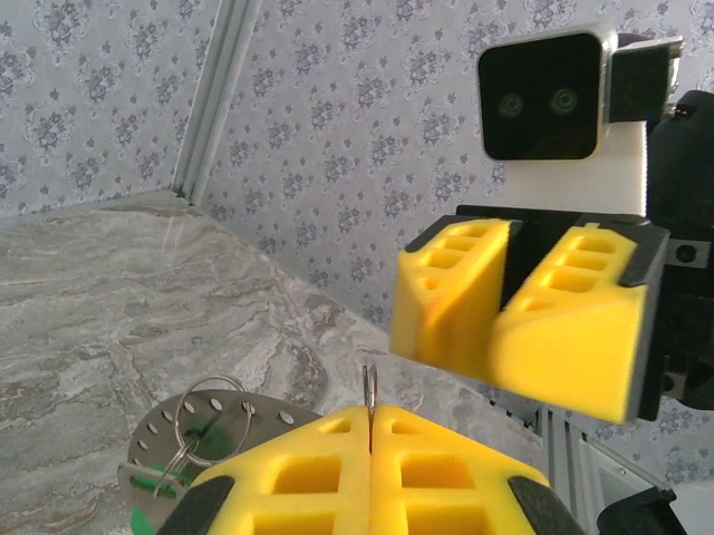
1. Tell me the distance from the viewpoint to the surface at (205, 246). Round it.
26 in.
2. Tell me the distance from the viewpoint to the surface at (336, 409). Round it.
20 in.
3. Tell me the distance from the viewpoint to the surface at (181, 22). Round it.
25 in.
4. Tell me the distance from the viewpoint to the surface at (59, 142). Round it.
22 in.
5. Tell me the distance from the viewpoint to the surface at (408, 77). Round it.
25 in.
